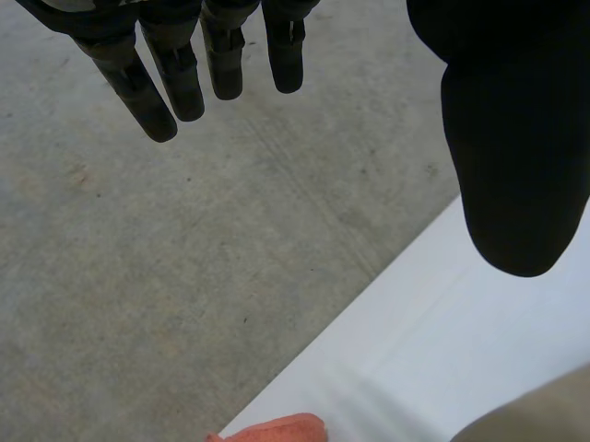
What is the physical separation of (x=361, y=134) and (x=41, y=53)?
1.604 feet

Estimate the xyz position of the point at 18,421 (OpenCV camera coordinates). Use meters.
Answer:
(-0.366, 0.261, 0.475)

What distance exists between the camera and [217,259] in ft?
1.793

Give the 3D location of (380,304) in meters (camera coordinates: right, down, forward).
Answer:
(0.126, 0.120, 0.540)

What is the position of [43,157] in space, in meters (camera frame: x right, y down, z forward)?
(-0.346, -0.091, 0.493)

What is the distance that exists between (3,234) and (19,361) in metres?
0.171

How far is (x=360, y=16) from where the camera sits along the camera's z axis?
62.9cm

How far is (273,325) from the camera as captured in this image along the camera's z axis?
1.867 feet

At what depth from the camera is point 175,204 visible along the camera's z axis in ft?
1.750

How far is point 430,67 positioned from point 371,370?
1.788 ft

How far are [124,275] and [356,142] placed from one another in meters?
0.420

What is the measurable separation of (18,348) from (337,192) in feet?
1.662

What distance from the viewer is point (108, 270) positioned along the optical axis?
19.98 inches

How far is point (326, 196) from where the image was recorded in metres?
0.599

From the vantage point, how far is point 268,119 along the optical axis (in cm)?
57.6

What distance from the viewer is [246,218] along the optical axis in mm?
560

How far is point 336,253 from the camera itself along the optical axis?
603mm

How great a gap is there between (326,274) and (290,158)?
0.198 metres
